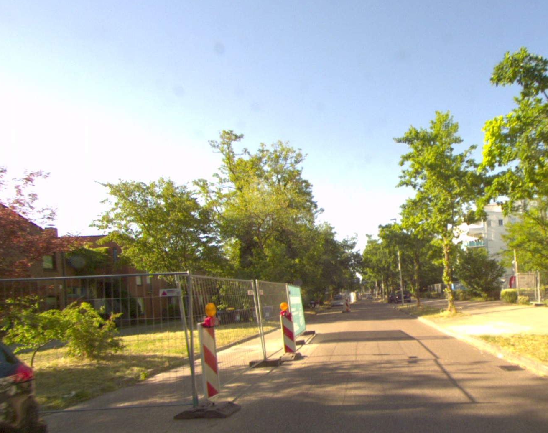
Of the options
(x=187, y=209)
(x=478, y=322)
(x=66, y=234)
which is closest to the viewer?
(x=66, y=234)

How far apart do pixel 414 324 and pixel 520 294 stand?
10916mm

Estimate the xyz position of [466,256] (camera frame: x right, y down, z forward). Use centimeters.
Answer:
(1837, 343, 3366)

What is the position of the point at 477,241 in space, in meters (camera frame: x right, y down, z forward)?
(40.02, 3.91, 69.29)

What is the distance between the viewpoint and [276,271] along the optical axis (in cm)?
2448

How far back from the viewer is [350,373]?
7356 millimetres

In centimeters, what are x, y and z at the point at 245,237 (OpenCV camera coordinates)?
(-185, 171, 3112)

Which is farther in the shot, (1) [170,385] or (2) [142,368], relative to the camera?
(2) [142,368]

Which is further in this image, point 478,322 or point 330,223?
point 330,223

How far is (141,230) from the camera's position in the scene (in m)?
25.9

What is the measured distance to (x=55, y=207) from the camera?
33.3ft

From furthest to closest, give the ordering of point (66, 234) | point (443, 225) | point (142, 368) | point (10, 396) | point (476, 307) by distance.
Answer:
point (476, 307) → point (443, 225) → point (142, 368) → point (66, 234) → point (10, 396)

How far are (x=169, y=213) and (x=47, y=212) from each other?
1659 centimetres

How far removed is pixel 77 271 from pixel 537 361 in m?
36.0

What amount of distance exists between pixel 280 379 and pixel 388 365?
7.78ft

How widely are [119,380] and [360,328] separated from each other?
35.2ft

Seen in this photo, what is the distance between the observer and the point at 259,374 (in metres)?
8.45

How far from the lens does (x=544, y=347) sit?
23.1ft

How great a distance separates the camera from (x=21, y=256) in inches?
347

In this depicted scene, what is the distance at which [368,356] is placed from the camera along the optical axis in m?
9.02

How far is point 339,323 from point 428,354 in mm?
12010

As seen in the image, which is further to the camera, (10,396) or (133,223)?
(133,223)

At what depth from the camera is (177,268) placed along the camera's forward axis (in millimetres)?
25551
